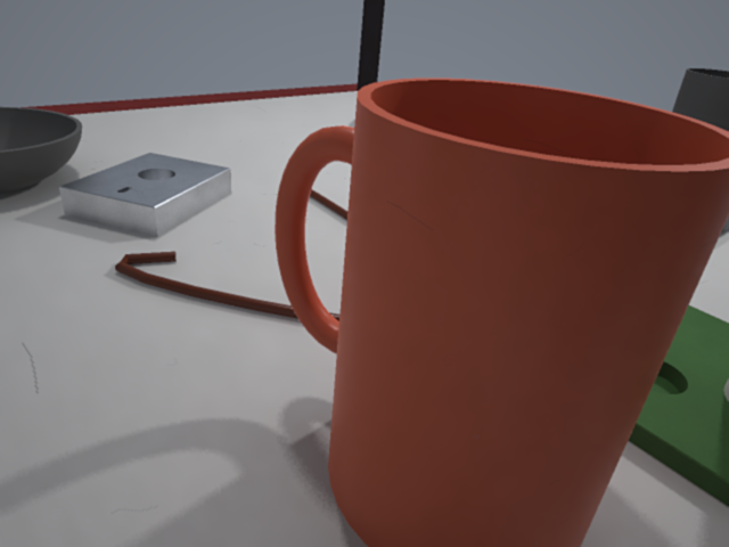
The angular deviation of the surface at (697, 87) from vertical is 0 deg.
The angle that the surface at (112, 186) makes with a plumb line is 90 deg.
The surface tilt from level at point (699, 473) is 89 deg.
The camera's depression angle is 29 deg.
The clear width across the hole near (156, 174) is 2 cm.
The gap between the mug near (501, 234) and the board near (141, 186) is 13 cm.
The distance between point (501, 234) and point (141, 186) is 27 cm.
